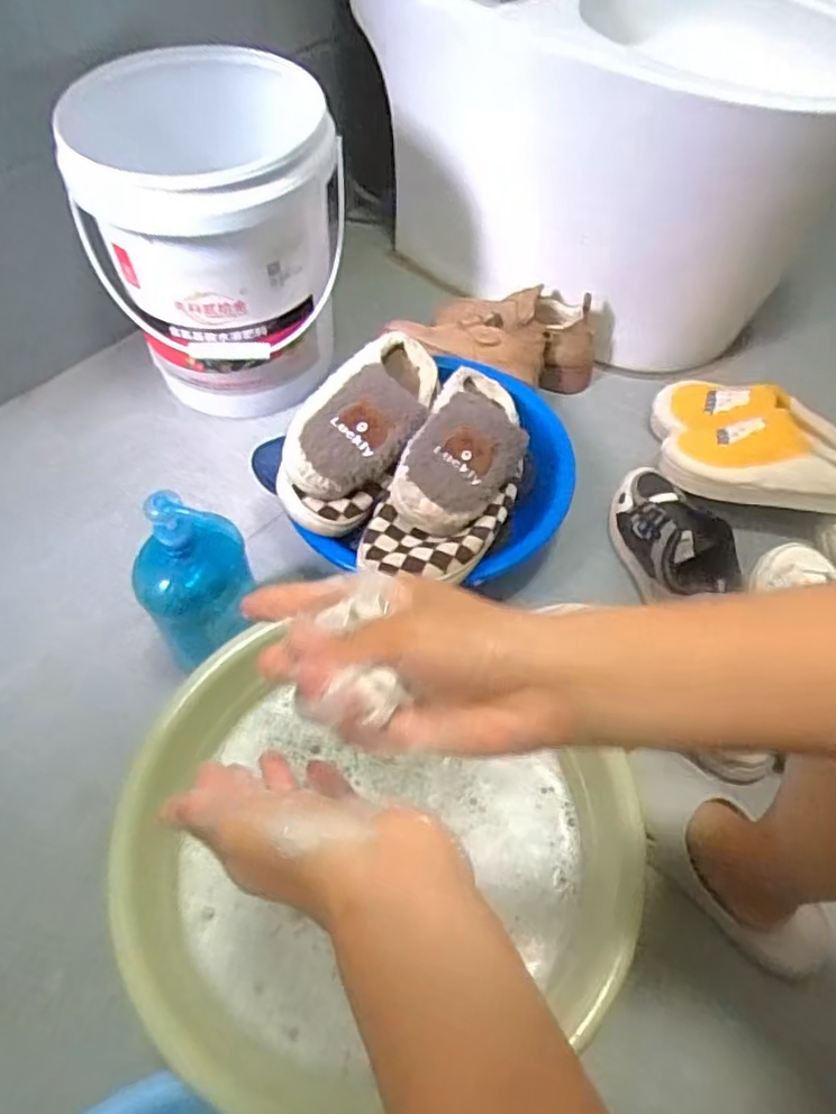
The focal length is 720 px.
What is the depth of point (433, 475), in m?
0.73
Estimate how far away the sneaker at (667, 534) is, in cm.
85.1
